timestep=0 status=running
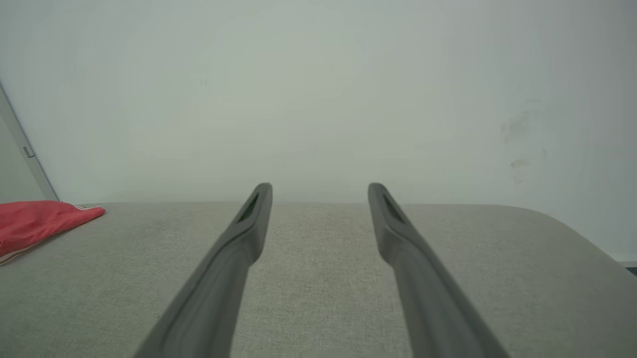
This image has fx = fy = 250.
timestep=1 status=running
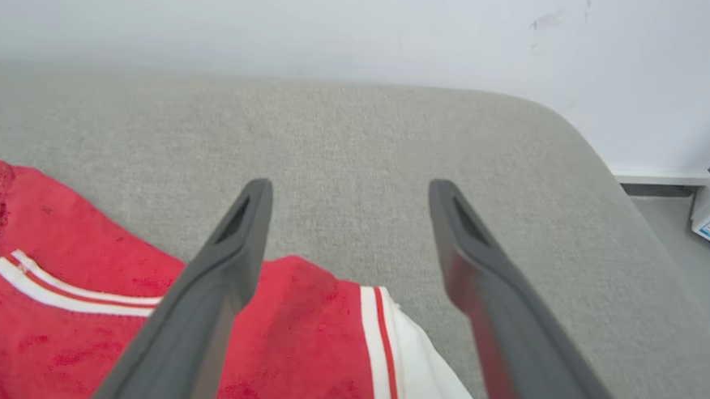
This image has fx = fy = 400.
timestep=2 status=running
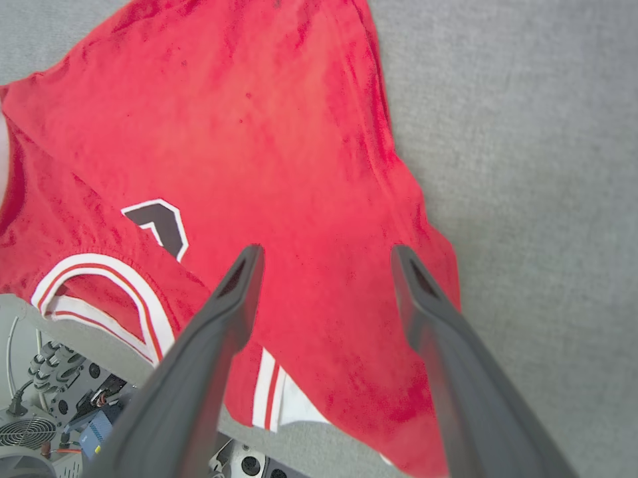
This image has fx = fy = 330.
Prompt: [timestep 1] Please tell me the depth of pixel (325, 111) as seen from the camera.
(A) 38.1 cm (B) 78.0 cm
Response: A

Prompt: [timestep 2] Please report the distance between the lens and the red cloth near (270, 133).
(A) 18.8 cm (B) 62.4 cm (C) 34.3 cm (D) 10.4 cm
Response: A

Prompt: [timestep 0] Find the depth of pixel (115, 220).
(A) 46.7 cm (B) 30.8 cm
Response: A

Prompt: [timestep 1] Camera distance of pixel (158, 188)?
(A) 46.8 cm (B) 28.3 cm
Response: B

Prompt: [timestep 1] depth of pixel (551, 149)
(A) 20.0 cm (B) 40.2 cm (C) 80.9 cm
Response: B

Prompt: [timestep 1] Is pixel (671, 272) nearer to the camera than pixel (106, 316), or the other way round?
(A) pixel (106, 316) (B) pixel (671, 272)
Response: A

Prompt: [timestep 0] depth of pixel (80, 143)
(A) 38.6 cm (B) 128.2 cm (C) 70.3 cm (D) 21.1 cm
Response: C

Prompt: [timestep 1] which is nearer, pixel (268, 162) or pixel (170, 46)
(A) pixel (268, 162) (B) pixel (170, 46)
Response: A

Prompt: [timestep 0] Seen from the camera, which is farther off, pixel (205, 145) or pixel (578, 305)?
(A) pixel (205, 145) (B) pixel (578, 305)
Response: A

